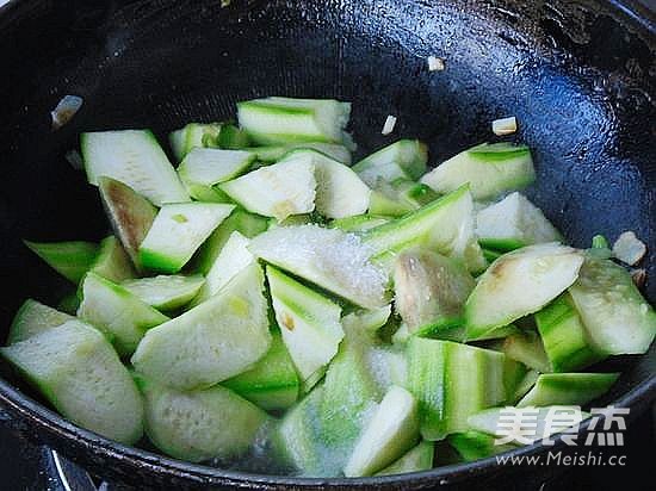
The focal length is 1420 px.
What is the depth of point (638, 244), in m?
0.586
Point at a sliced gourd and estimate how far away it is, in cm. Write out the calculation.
Position in the image: (326, 261)
Endpoints: (261, 234), (385, 286)
Apparent size = sqrt((385 - 261)^2 + (286 - 234)^2) = 134 px
Real size ≈ 5.3 cm
Depth = focal length * real size / apparent size = 1420 * 5.3 / 134 = 56.2 cm
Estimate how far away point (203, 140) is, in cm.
64.2
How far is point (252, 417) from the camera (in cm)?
54.0
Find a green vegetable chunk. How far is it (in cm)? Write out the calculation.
Position in the image: (452, 383)
Endpoints: (415, 395), (502, 366)
Apparent size = sqrt((502 - 415)^2 + (395 - 366)^2) = 92 px
Real size ≈ 3.3 cm
Depth = focal length * real size / apparent size = 1420 * 3.3 / 92 = 50.9 cm
